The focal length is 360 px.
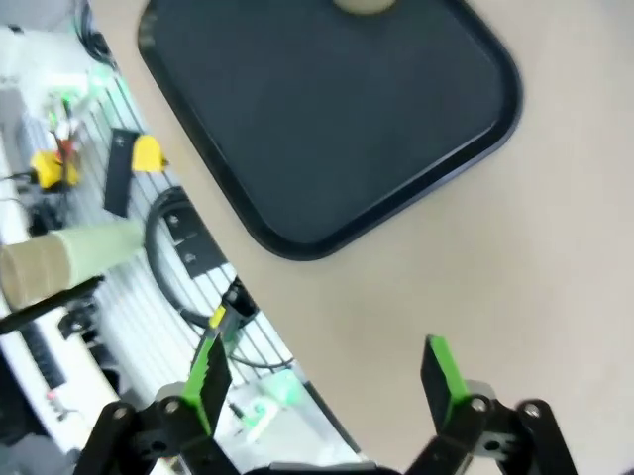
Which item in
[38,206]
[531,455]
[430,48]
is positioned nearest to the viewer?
[531,455]

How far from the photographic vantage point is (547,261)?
252mm

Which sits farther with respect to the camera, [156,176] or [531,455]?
[156,176]

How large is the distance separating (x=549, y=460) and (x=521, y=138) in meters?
0.244

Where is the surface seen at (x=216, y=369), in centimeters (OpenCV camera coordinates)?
(-3.7, 4.3, 11.9)

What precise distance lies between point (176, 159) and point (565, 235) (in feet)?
1.181

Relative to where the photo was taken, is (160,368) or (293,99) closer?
(293,99)

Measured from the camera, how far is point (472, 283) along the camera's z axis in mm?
276

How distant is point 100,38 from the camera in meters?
0.462

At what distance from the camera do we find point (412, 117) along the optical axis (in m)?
0.254

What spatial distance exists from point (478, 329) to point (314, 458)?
400 millimetres

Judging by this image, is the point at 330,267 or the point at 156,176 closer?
the point at 330,267

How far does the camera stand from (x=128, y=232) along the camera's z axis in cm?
53.6

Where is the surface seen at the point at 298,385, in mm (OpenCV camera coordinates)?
(-36, 211, 522)

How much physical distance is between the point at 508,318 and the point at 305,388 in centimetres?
34.4

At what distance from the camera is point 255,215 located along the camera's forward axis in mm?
312

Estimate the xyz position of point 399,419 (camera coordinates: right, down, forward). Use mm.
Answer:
(78, 172, 327)

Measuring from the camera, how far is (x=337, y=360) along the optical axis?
1.085 feet

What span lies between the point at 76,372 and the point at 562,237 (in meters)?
0.853

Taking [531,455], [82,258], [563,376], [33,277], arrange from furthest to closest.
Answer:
[82,258] → [33,277] → [563,376] → [531,455]

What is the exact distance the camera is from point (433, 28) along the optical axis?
23.3cm

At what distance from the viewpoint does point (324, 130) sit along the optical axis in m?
0.278

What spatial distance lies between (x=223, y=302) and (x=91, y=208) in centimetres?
35.8
